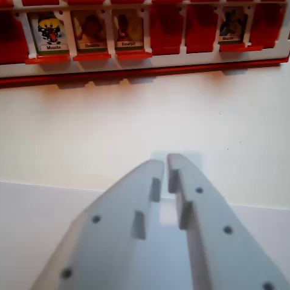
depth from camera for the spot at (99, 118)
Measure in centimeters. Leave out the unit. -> 18.3
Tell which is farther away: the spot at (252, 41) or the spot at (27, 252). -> spot at (252, 41)
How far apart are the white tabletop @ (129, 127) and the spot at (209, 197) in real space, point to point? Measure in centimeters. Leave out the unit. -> 12.0
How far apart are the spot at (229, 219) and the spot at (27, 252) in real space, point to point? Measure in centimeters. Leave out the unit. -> 15.0
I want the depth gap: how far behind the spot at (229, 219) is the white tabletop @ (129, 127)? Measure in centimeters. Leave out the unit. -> 11.8
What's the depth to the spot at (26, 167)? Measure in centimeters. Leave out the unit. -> 16.7
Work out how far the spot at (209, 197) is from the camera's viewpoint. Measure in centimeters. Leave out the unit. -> 7.6
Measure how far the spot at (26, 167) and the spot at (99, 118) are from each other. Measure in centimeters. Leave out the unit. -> 7.0
